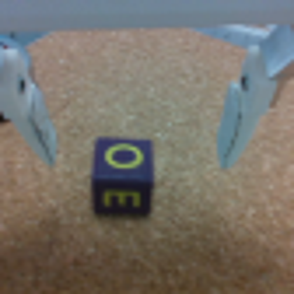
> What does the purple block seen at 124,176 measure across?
0.032 m
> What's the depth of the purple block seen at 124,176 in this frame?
0.211 m
